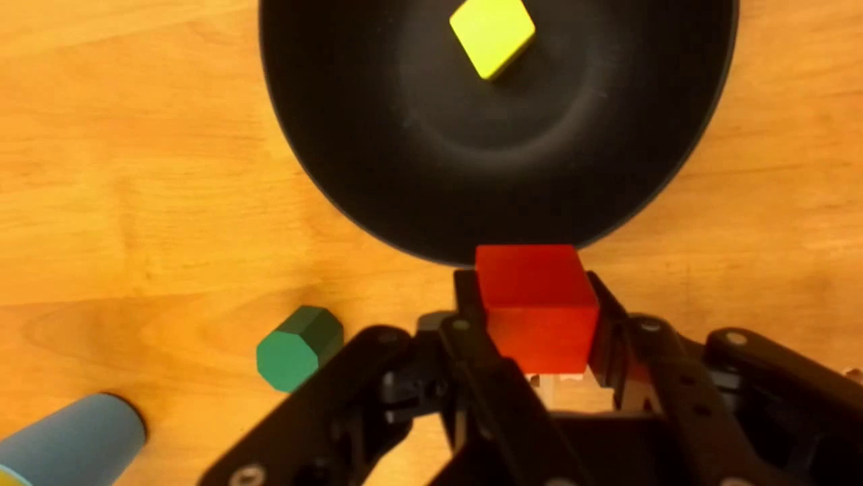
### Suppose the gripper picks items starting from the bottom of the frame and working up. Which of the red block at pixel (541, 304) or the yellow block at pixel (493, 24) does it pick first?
the red block

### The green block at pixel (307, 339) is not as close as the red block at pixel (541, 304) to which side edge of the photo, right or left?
right

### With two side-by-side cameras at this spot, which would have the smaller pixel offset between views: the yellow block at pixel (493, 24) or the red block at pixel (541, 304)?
the yellow block

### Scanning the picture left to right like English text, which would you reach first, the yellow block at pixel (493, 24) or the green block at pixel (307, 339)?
the green block

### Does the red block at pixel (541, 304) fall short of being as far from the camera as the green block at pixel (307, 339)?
yes

